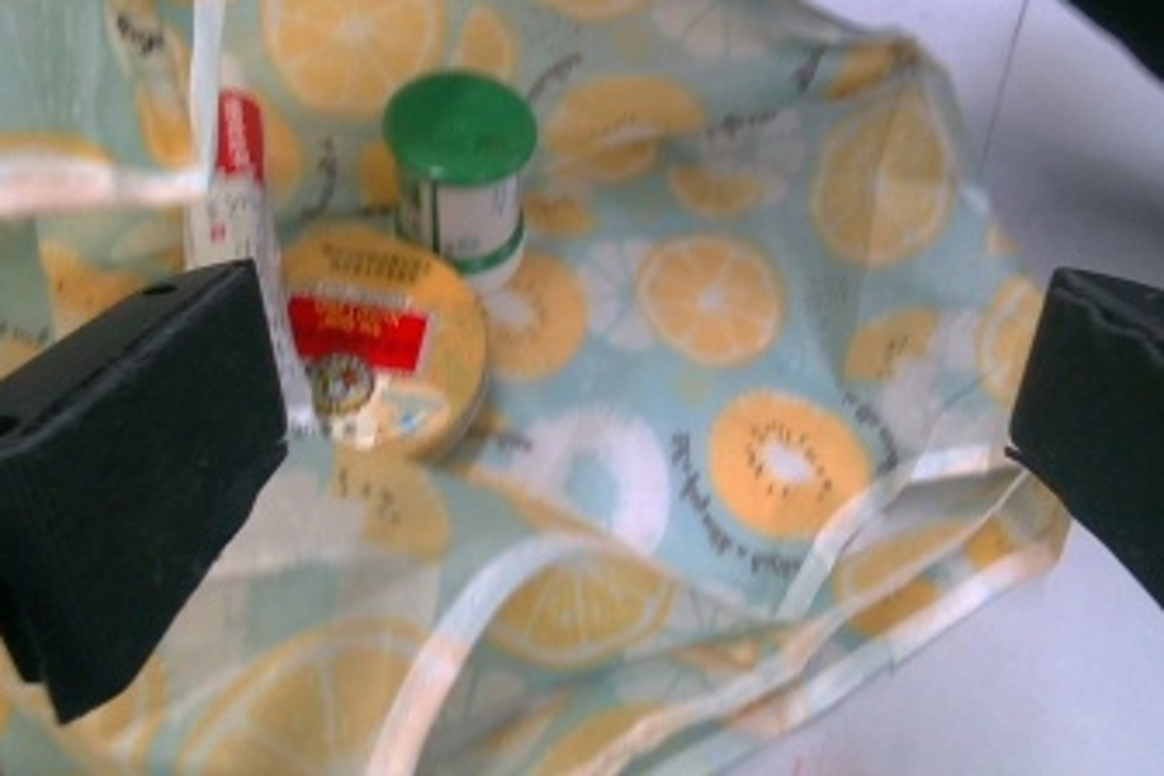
<question>Which of the red label @ (379,334) or the green lid @ (459,119) has the larger y coordinate if y increases downward in the image?</question>
<answer>the red label</answer>
<question>If each half of the frame held a separate inventory, which half's inventory, left or right, would be missing the red label @ (379,334)?</question>
<answer>right</answer>
